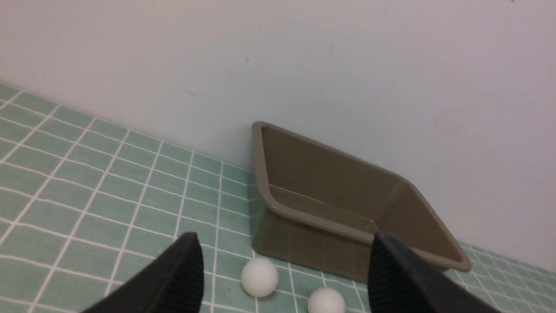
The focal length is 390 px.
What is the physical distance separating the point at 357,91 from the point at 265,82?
14.8 centimetres

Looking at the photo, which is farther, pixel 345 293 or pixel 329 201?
pixel 329 201

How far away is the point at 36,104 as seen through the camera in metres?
0.519

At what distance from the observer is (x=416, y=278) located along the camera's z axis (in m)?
0.088

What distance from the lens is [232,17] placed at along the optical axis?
529 millimetres

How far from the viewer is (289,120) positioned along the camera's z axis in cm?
61.6

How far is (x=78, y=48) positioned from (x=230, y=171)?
26.8 centimetres

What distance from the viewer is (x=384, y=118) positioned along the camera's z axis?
2.108 feet

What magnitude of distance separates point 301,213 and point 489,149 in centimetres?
43.8

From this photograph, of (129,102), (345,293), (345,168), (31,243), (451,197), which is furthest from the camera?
(451,197)

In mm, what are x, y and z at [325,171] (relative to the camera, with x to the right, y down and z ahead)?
(75, 17, 648)

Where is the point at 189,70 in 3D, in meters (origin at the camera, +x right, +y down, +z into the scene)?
(-0.127, -0.128, 0.555)

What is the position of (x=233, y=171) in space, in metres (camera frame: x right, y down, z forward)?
(-0.074, 0.016, 0.616)

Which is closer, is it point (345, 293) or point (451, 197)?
point (345, 293)

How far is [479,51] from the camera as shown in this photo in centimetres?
59.7

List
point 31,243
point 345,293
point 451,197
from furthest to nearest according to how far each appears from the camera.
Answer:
point 451,197 → point 345,293 → point 31,243

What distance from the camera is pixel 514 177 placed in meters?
0.722

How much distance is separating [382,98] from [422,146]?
0.397 ft

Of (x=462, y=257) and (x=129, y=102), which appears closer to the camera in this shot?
(x=462, y=257)

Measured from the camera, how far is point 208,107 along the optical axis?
585 millimetres

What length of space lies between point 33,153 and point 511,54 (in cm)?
66.8

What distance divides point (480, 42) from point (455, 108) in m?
0.105

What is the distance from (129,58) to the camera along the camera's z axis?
53.7 centimetres
